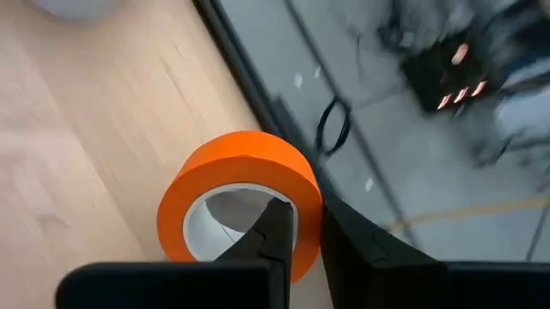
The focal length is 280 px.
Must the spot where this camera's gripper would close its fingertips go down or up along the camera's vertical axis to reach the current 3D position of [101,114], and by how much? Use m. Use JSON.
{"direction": "up", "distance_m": 0.054}

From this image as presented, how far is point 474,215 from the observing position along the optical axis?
224.2cm

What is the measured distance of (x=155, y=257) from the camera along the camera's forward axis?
229mm

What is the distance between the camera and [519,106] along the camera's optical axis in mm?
2204

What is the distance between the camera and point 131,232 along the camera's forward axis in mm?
224

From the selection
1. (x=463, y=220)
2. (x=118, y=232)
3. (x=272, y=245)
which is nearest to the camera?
(x=272, y=245)

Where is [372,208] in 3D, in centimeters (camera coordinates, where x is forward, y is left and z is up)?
(160.8, -55.8, -30.1)

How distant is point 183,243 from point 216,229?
20 mm

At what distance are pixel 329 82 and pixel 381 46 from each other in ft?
2.383

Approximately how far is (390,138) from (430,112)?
25.16 inches

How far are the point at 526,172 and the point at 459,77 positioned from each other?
1608mm

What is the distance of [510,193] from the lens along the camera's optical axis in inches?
101.37

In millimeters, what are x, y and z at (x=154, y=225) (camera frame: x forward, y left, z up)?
(234, 103, -58)

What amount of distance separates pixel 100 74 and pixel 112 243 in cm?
14.4

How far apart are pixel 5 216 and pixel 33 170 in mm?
34

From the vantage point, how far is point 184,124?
26.8 centimetres

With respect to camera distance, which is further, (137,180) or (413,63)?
(413,63)

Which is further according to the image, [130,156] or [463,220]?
[463,220]

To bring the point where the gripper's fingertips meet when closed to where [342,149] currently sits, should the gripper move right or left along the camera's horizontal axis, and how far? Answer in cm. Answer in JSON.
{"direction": "right", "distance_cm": 36.8}

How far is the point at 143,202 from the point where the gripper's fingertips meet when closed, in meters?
0.176

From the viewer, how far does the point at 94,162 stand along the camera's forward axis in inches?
8.73

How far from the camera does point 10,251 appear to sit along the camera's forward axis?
0.185 metres

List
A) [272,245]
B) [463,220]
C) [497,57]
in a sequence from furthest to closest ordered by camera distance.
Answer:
[463,220]
[497,57]
[272,245]

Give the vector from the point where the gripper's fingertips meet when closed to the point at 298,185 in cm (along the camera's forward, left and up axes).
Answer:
(-1.6, 0.3, 0.9)

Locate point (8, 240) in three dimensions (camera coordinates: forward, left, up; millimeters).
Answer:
(185, 181, -57)

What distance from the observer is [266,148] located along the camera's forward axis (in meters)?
0.099

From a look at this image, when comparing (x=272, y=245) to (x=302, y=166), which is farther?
(x=302, y=166)
